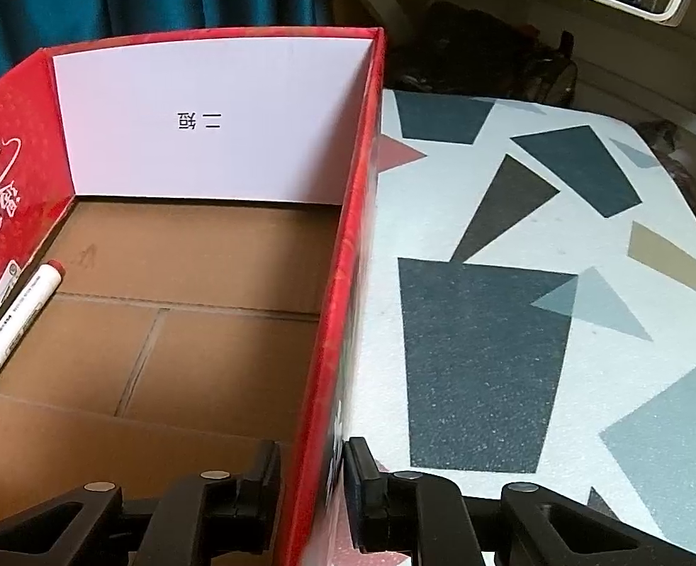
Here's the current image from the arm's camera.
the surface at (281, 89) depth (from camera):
30.2 cm
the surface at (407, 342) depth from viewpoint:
30.6 cm
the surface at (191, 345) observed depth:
27.0 cm
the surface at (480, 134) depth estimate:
49.9 cm
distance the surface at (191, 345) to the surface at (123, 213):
14.0 cm
